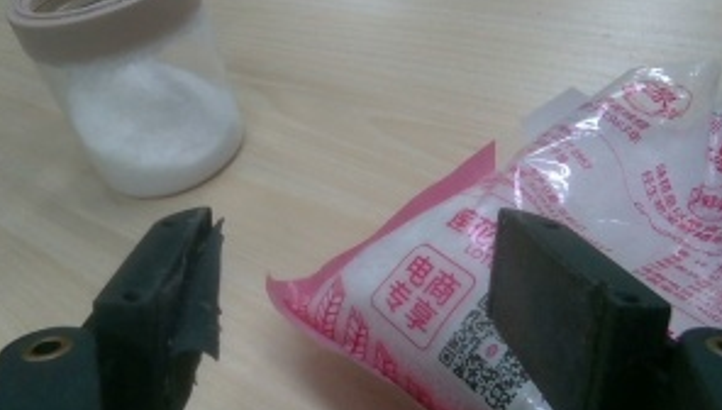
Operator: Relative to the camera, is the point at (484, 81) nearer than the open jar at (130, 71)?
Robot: No.
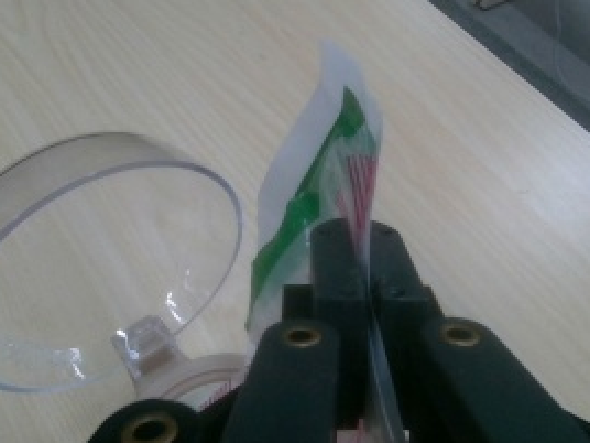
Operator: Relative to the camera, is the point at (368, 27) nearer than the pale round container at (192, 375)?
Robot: No.
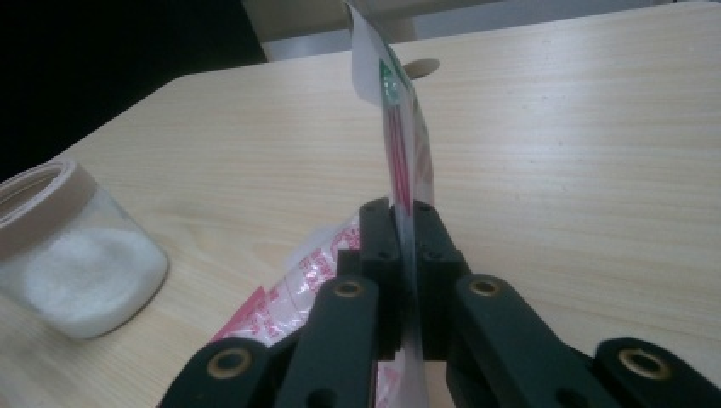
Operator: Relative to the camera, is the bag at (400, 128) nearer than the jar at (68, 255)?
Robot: Yes.
